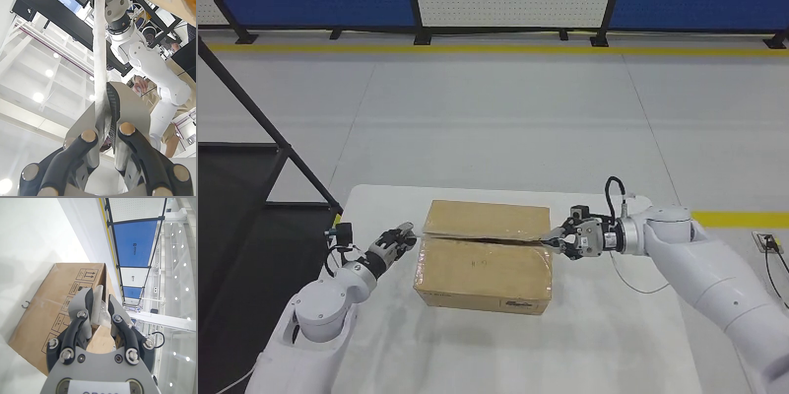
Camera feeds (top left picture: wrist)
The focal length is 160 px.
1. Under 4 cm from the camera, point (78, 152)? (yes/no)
No.
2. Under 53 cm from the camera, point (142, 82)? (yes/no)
No.
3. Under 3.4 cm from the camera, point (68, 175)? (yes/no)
No.
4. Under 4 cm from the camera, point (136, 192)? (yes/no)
No.
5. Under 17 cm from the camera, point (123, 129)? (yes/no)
Yes.
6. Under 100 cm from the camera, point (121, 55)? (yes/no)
Yes.
